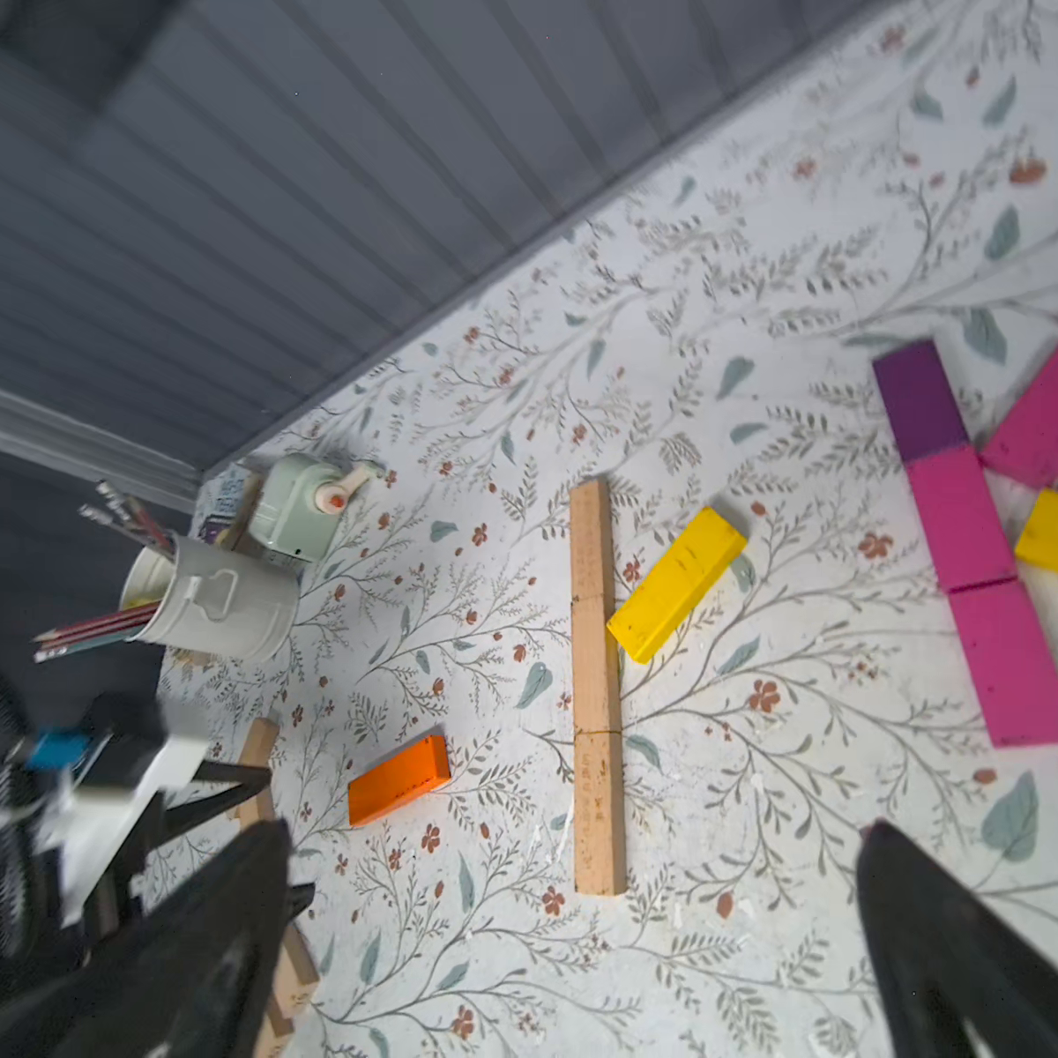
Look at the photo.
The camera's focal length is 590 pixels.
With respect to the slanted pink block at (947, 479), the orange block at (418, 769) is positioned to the left in the frame.
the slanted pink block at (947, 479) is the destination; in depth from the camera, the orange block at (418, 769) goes closer
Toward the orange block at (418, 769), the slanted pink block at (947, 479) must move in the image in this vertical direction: down.
